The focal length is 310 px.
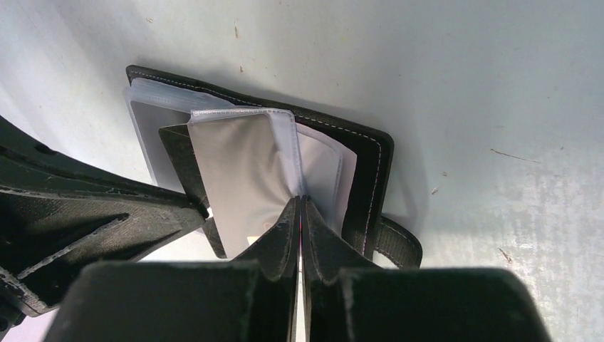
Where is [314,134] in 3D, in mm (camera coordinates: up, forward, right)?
(14, 120, 4)

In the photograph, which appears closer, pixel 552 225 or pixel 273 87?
pixel 552 225

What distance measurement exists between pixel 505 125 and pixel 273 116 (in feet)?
0.266

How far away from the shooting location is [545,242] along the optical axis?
3.88 inches

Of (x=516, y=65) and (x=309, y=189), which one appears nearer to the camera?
(x=516, y=65)

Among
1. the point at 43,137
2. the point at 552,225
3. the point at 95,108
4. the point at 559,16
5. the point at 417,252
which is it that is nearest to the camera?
the point at 559,16

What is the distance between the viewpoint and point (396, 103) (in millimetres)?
102

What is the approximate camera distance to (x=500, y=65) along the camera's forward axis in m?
0.081

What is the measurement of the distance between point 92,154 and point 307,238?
29.3 centimetres

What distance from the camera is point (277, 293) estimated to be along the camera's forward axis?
4.4 centimetres

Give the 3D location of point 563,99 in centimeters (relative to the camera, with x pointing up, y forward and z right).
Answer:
(1.8, 7.7, 6.6)

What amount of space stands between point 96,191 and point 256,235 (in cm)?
8.1

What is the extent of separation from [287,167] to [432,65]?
0.071m

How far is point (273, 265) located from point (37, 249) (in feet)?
0.442

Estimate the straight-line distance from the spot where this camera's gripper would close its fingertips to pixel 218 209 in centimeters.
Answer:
5.3

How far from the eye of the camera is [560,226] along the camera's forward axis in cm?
9.4

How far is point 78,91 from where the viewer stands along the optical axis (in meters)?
0.238

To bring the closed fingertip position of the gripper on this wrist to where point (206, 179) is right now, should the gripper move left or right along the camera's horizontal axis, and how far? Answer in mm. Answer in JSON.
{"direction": "left", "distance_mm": 50}

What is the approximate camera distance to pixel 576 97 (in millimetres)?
76

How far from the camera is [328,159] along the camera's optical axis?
121 millimetres

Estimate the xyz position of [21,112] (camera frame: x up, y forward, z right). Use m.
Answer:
(0.069, 0.357, -0.332)

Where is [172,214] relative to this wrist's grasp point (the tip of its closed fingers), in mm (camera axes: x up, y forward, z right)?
(-5, 7, -66)

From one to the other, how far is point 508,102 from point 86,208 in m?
0.171

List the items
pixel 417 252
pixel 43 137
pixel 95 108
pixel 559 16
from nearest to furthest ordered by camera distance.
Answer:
pixel 559 16 → pixel 417 252 → pixel 95 108 → pixel 43 137

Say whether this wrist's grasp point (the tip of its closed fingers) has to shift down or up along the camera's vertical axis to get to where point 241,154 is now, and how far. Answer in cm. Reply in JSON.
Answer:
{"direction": "up", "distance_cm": 2.4}

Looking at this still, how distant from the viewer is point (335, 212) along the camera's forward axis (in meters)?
0.132

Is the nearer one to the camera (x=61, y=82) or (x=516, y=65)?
(x=516, y=65)
